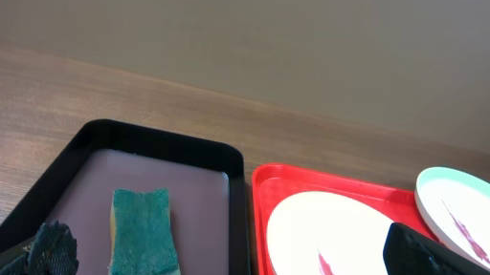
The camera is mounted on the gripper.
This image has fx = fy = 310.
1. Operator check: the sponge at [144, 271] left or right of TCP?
left
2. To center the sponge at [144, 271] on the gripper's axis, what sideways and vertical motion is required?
6.3 centimetres left / 11.8 centimetres down
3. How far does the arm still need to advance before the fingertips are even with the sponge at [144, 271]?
about 8.5 centimetres
